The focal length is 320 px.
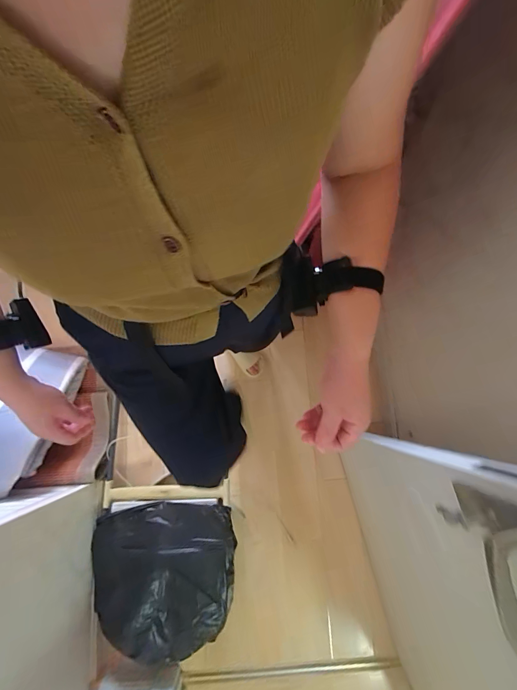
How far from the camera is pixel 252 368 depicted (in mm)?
1286

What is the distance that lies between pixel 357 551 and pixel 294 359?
746 mm

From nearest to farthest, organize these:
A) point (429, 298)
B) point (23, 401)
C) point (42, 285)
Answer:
1. point (42, 285)
2. point (23, 401)
3. point (429, 298)

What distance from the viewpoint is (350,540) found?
119.5cm

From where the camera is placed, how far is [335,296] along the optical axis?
36.0 cm

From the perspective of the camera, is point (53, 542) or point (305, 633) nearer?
point (53, 542)

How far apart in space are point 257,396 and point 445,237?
32.59 inches

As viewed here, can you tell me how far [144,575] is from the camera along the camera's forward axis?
104.2 cm

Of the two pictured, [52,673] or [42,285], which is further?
[52,673]

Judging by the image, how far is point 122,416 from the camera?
1.280 meters

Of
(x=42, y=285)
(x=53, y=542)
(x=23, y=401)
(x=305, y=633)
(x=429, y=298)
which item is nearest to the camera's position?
(x=42, y=285)

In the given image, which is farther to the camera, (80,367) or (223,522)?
(80,367)

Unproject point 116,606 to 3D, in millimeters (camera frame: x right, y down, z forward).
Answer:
(-446, 818, 1008)

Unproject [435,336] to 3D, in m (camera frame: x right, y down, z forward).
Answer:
(0.495, -0.023, 0.901)

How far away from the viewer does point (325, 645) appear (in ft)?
3.814

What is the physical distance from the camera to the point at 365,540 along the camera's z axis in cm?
118.7

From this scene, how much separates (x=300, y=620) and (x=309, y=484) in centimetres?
48.1

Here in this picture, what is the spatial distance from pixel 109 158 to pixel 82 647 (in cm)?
147.0

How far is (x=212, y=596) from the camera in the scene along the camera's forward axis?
1.051m

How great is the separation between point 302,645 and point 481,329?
124.4 centimetres

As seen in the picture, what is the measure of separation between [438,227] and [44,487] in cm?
144.7

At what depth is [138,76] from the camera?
0.154m

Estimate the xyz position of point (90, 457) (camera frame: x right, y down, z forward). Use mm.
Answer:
(-626, 417, 1199)
